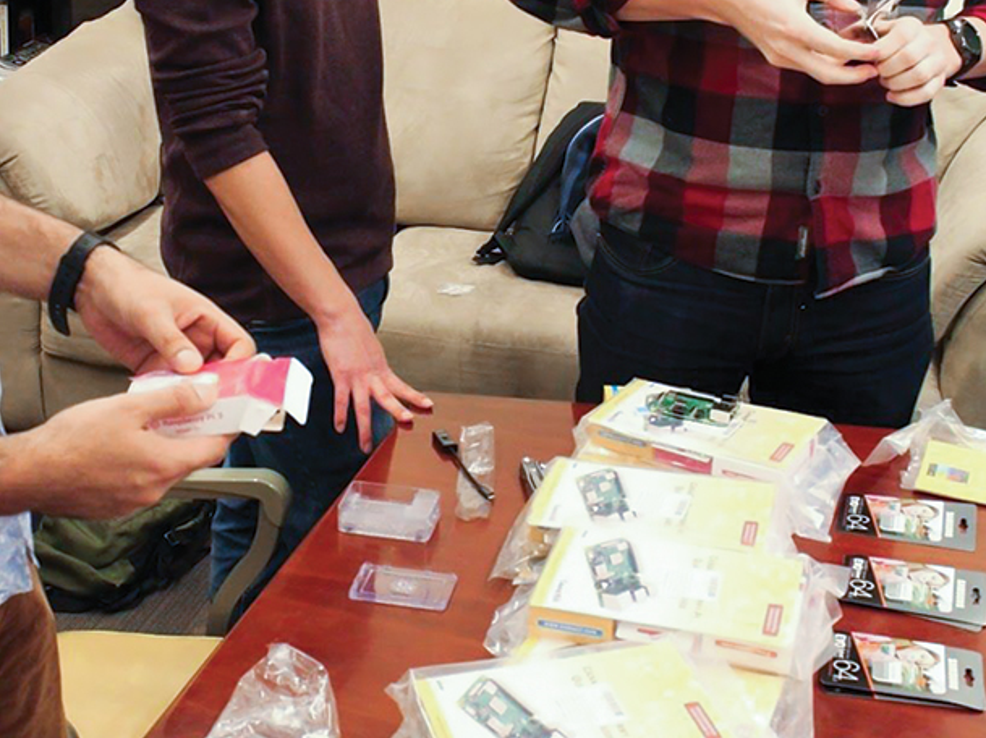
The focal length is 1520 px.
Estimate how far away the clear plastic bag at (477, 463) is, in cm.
171.5
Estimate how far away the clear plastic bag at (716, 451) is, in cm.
158.1
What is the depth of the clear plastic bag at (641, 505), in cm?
147.7
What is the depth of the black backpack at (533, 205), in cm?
321.5
